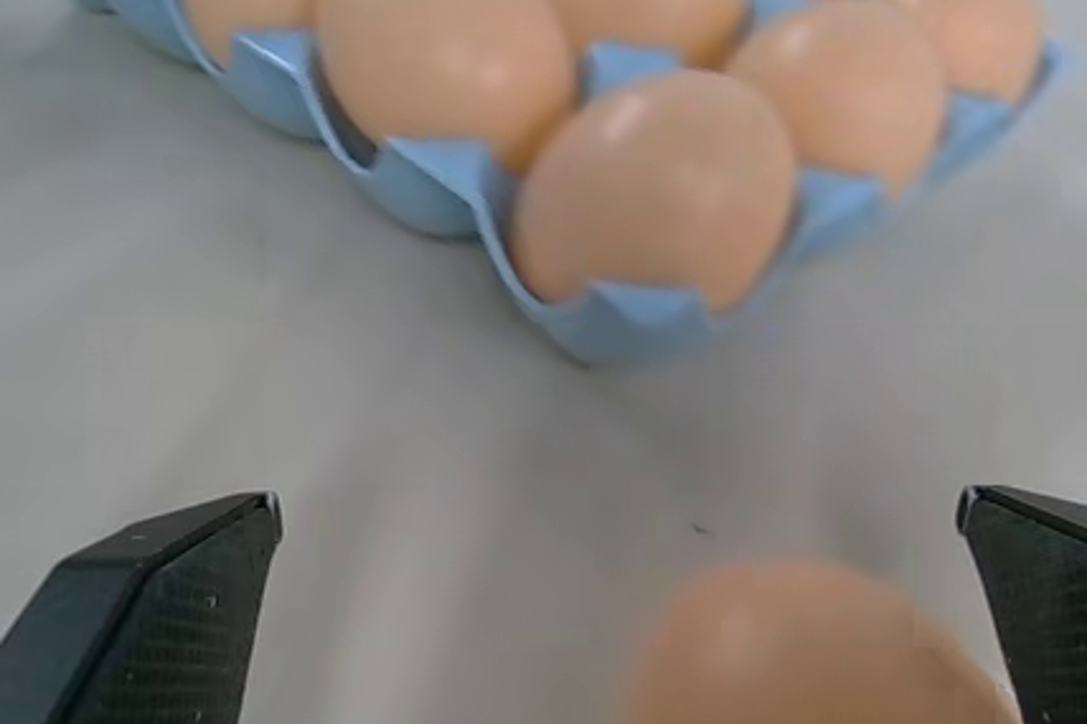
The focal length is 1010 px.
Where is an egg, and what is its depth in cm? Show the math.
Position in the image: (666, 189)
Endpoints: (525, 180), (794, 196)
Apparent span = √((794 − 525)² + (196 − 180)²) = 269 px
Physical span ≈ 4.5 cm
Depth = focal length × physical span ÷ apparent span = 1010 × 4.5 ÷ 269 = 16.9 cm
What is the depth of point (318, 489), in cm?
16.4
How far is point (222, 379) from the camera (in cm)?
18.0
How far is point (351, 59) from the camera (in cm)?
18.2
